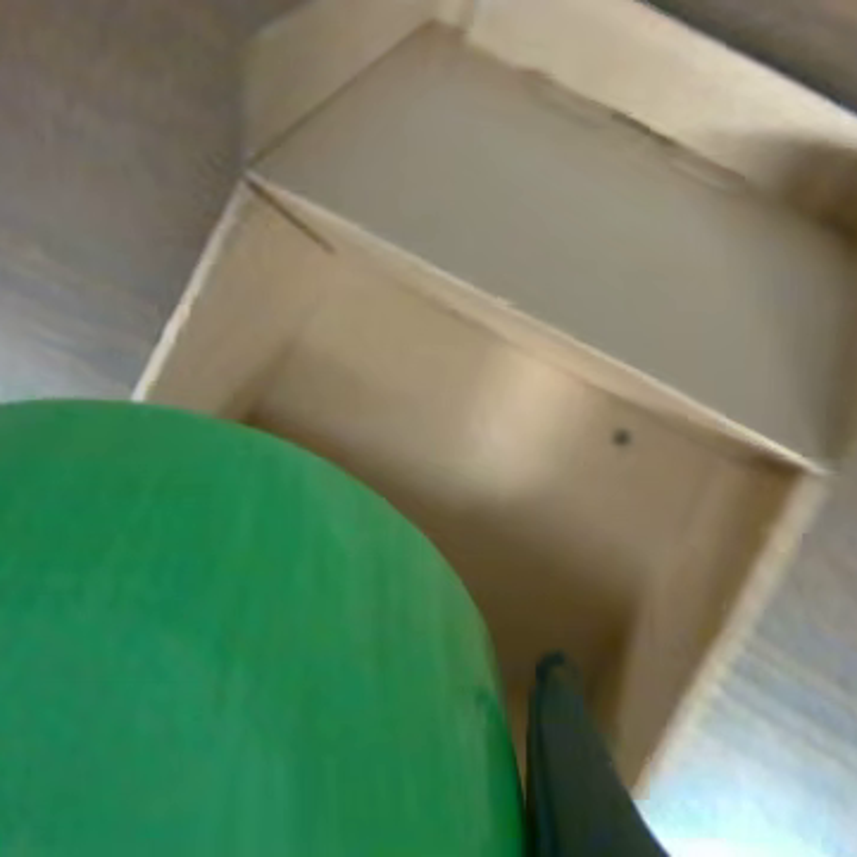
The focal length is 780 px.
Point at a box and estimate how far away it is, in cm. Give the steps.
Position in the image: (553, 296)
Edge pixels: (243, 133), (815, 507)
Apparent size = sqrt((815 - 243)**2 + (507 - 133)**2) = 683 px
Physical size ~ 20.0 cm
Depth = focal length * physical size / apparent size = 780 * 20.0 / 683 = 22.8 cm
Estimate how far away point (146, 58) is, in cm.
32.5
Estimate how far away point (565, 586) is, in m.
0.326
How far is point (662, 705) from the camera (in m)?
0.245
